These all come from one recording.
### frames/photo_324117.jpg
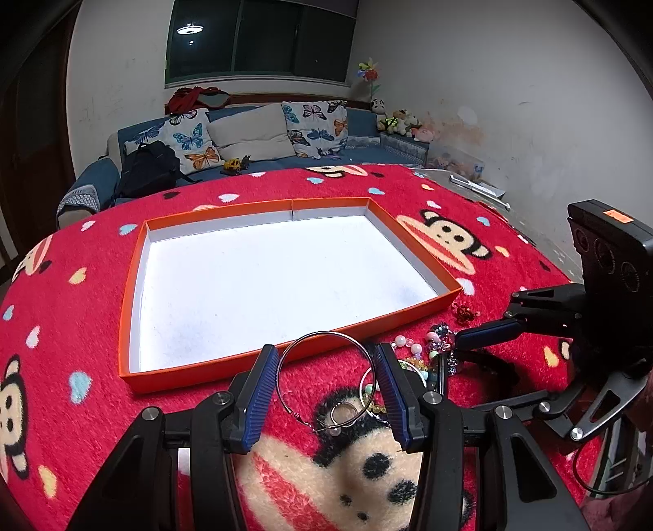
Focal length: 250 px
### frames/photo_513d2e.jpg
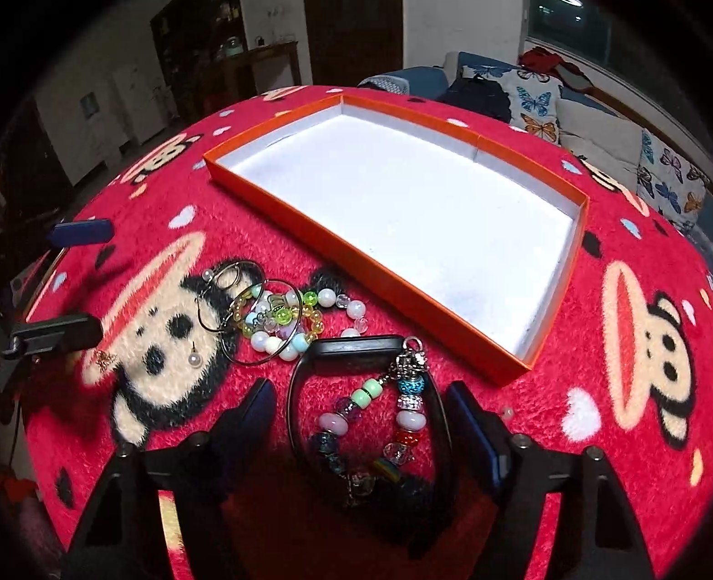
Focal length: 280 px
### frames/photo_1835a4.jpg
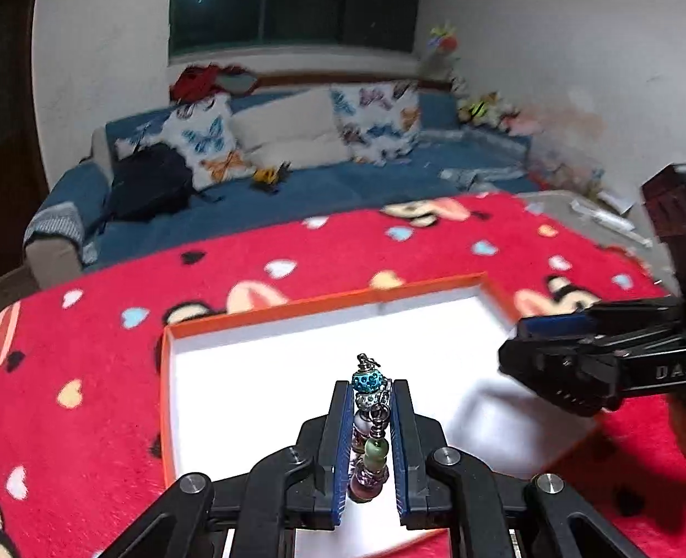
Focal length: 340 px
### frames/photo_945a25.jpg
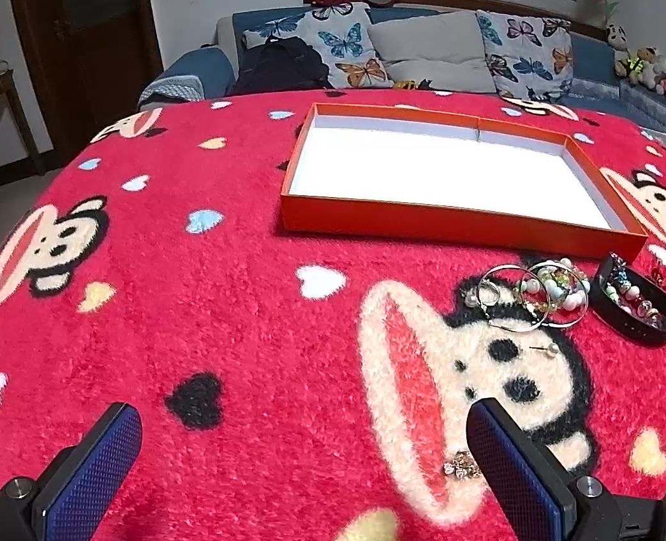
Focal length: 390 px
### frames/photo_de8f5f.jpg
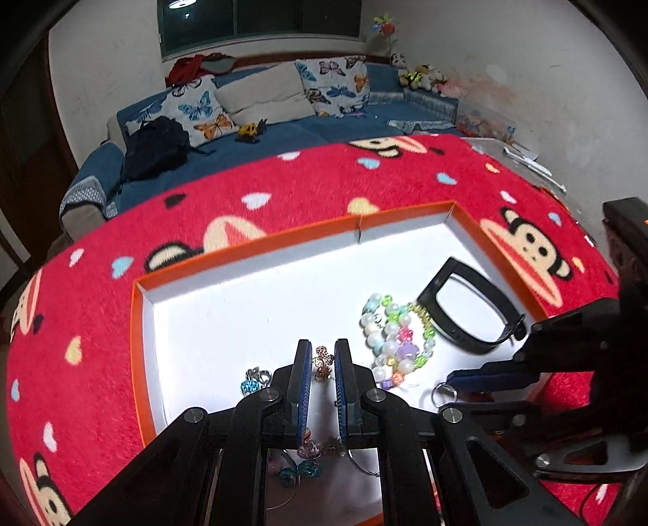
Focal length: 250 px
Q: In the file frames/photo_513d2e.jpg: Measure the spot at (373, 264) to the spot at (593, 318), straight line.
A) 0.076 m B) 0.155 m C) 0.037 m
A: B
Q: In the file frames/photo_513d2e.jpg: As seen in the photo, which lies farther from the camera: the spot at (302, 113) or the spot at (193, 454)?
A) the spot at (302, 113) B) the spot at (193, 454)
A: A
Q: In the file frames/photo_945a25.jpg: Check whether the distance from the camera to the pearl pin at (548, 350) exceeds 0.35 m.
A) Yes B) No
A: B
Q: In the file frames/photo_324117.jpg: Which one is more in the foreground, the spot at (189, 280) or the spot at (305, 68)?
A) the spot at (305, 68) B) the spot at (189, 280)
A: B
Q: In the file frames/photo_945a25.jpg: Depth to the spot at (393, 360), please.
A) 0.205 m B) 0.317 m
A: A
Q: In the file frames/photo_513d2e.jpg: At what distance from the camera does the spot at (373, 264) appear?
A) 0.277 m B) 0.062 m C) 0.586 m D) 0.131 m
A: D
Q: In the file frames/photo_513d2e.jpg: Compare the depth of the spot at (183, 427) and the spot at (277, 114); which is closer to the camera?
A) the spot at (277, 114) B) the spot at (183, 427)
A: B
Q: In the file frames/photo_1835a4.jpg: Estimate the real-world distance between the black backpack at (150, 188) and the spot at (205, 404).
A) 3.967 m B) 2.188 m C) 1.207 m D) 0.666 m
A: C
